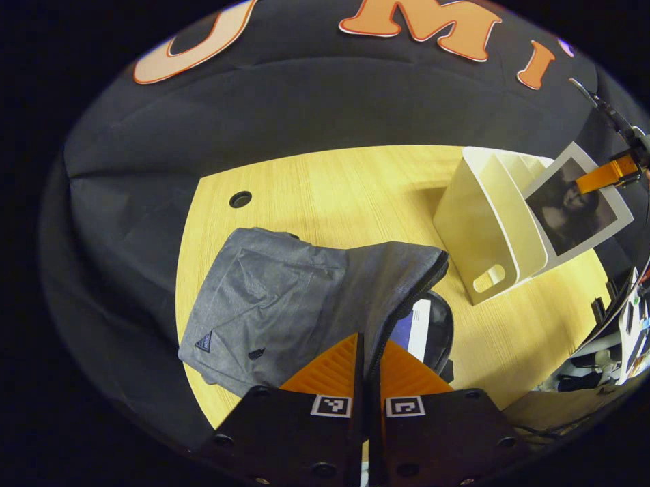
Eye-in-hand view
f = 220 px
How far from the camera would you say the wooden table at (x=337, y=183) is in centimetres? 48.8 cm.
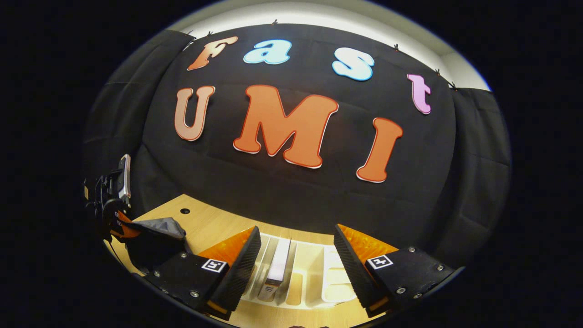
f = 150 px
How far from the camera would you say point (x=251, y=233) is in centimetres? 12.6 cm.
